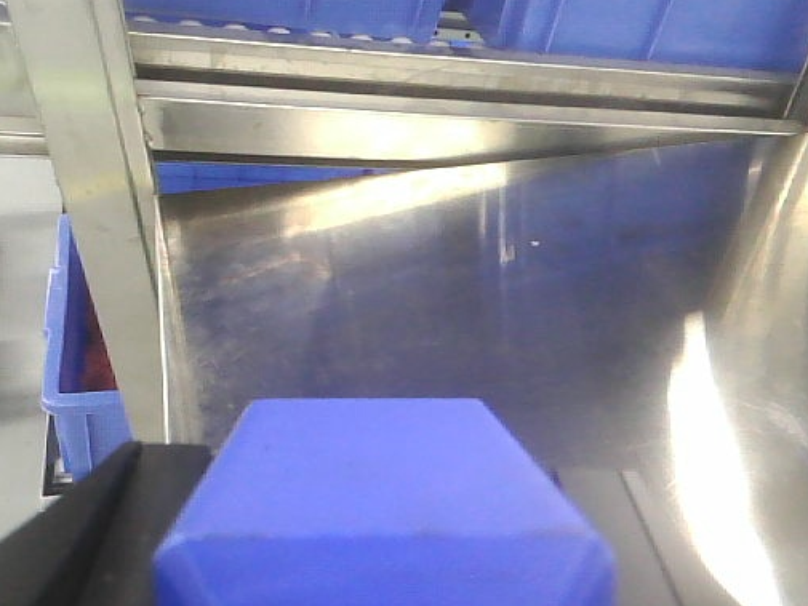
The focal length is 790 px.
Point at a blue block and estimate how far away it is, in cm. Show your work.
Pixel: (375, 563)
Opposite edges: (157, 581), (612, 581)
Size in pixels = 612 − 157 = 455 px
Real size ≈ 4.2 cm
Distance = focal length × real size ÷ size in pixels = 790 × 4.2 ÷ 455 = 7.3 cm
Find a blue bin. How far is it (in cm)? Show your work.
Pixel: (346, 23)
Opposite edges: (167, 18), (437, 18)
Size in pixels = 437 − 167 = 270 px
Real size ≈ 22.6 cm
Distance = focal length × real size ÷ size in pixels = 790 × 22.6 ÷ 270 = 66.1 cm
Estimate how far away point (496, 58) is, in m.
0.63
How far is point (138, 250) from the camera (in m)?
0.60
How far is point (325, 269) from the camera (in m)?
0.52
